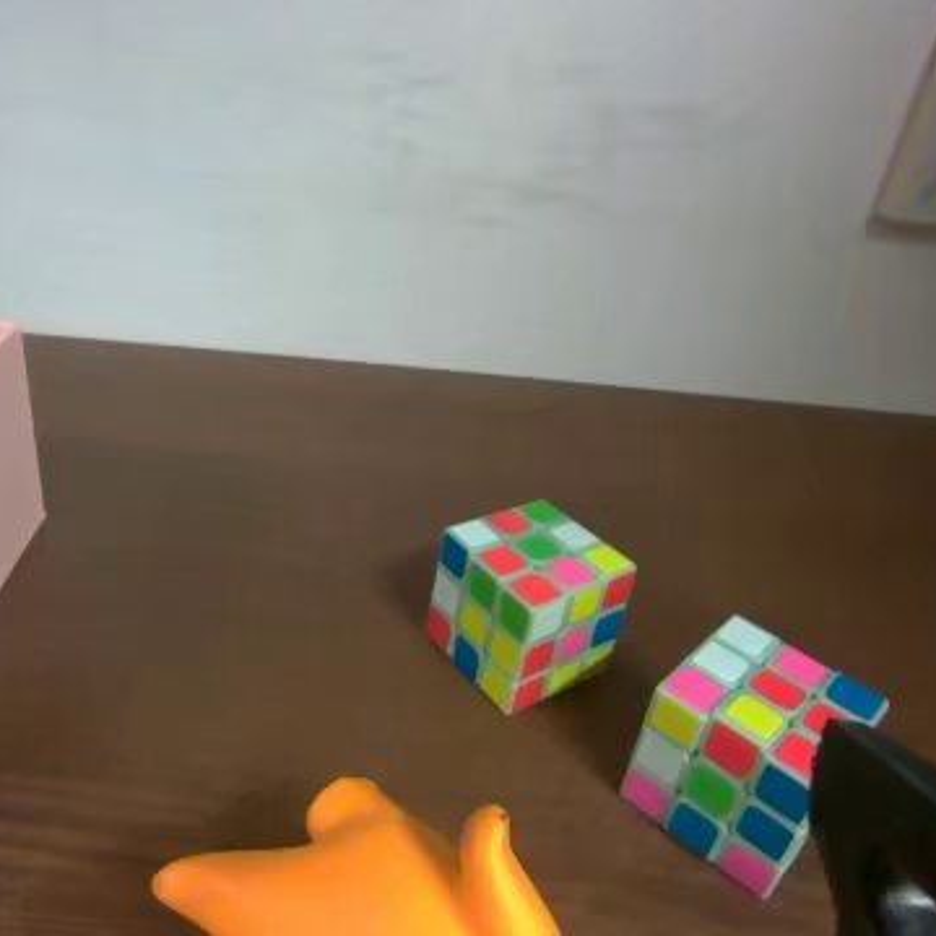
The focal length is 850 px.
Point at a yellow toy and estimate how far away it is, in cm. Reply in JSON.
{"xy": [367, 890], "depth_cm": 19.8}
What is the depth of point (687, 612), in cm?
40.4
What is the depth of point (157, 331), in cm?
61.5
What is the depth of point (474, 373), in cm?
62.7
